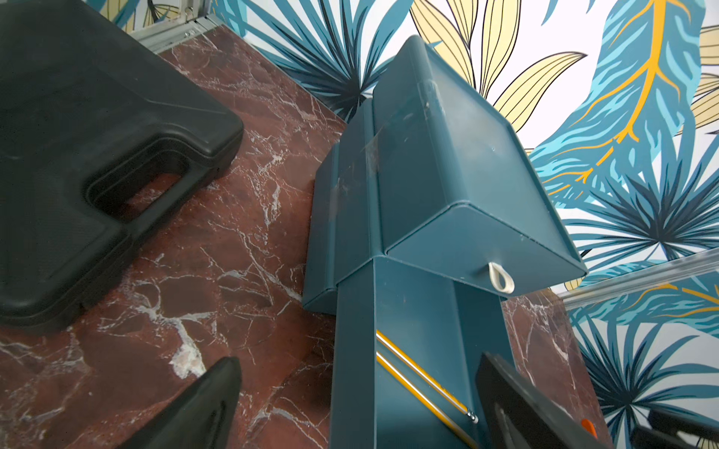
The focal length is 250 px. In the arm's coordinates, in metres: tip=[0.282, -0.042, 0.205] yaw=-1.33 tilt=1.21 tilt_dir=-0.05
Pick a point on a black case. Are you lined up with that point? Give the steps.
Black case: pixel (106, 120)
Going straight down, the gripper lands at: (224, 397)
Offset right in the picture ≈ -0.157 m
Offset up in the picture ≈ 0.168 m
Picture right, in the arm's axes = (cos(yaw), sin(yaw)) = (cos(-1.33), sin(-1.33)) = (0.238, -0.971)
Picture up, in the arm's axes = (-sin(yaw), cos(yaw)) = (0.971, 0.238)
Move = offset right * picture right + offset up * picture up = -0.157 * (0.238, -0.971) + 0.168 * (0.971, 0.238) = (0.126, 0.192) m
Goal = tip + move = (0.282, -0.042) + (0.126, 0.192) = (0.408, 0.150) m
Length of the move = sqrt(0.126^2 + 0.192^2) = 0.230 m
Lined up (within 0.02 m)? 0.230 >= 0.02, so no
